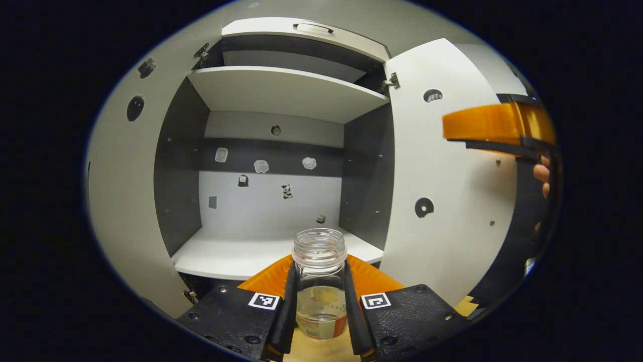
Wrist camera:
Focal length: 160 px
Prompt: Let me know the depth of the spot at pixel column 200, row 112.
Response: 31.5 centimetres

Prompt: From where this photo was taken, how far away is the spot at pixel column 345, row 169?
Response: 52.9 centimetres

Prompt: Tell me which of the spot at pixel column 307, row 281 and the spot at pixel column 442, row 255 is more distant from the lens.
Response: the spot at pixel column 442, row 255

Prompt: Is it the spot at pixel column 424, row 93 or the spot at pixel column 291, row 276 that's closer to the camera?
Response: the spot at pixel column 291, row 276

